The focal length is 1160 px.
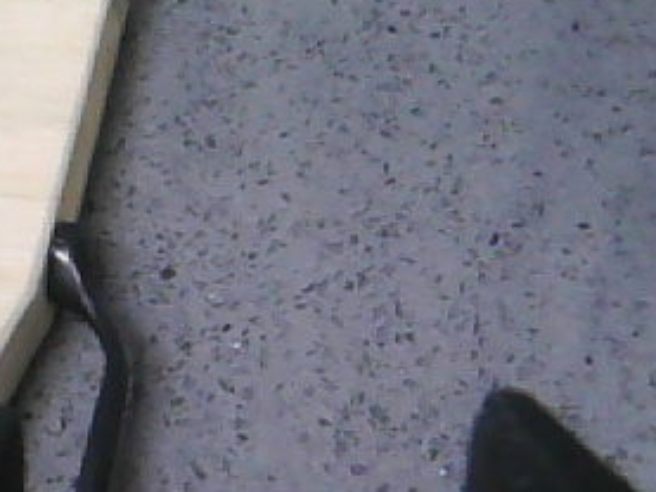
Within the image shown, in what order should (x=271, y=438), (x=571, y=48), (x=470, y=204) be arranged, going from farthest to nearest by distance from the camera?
(x=571, y=48) → (x=470, y=204) → (x=271, y=438)

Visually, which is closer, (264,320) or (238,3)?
(264,320)

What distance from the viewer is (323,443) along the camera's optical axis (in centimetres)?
23.2

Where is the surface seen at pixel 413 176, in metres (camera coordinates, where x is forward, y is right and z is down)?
(0.264, 0.019, -0.016)

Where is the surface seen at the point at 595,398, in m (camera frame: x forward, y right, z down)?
(0.235, 0.052, 0.030)

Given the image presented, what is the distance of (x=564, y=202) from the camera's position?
259 mm

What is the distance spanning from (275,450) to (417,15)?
118mm

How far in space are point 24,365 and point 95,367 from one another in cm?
1.5

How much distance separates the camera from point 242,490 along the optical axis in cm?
22.8

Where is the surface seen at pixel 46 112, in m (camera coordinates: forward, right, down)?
(0.255, -0.063, -0.030)

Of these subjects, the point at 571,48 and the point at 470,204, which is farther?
the point at 571,48

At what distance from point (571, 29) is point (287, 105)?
0.072m

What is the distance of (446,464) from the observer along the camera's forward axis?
229 millimetres

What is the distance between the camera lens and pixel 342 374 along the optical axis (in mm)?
239

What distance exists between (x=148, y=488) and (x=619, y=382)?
0.095m

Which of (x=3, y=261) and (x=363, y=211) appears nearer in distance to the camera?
(x=3, y=261)

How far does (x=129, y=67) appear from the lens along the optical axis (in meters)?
0.284

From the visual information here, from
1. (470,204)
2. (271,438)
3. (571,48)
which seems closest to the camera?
(271,438)

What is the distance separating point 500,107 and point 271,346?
3.17 inches

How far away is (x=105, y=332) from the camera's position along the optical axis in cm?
23.5

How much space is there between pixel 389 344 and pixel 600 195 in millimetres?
59

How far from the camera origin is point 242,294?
0.250 metres

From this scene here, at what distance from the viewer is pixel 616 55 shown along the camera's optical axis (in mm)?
279
